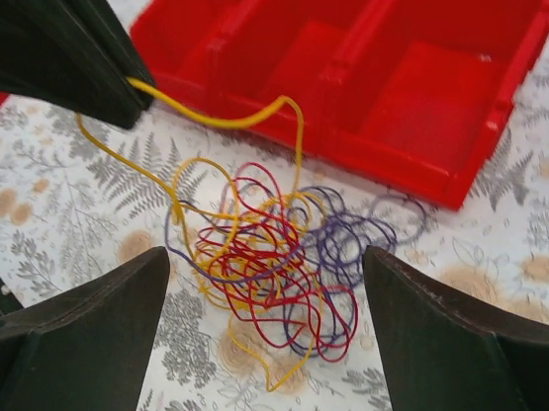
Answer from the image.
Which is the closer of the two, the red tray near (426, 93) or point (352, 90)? Point (352, 90), by the look of it.
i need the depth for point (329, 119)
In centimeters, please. About 30.8 centimeters.
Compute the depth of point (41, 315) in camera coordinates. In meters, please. About 0.080 meters.
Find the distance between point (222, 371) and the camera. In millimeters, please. It's roughly 304 millimeters from the lens.
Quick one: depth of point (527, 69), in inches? Depth: 10.9 inches.
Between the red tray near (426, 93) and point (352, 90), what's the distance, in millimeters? ~91 millimeters
